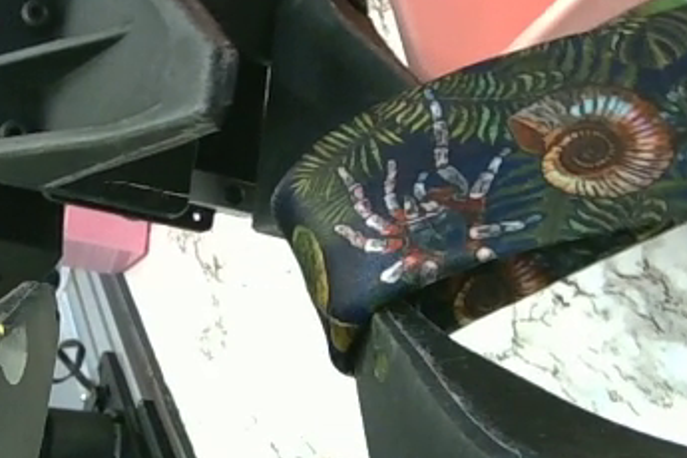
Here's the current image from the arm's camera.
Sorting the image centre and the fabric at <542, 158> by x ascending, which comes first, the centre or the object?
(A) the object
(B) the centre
B
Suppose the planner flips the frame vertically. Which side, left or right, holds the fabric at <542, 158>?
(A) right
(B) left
A
